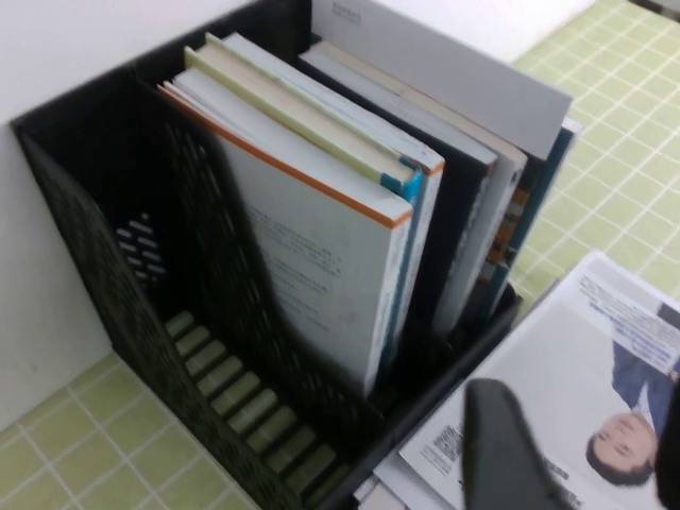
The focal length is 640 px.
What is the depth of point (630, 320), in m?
0.586
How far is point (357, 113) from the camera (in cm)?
39.8
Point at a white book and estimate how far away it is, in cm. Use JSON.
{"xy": [511, 103], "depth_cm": 40.7}
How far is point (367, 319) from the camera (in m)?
0.435
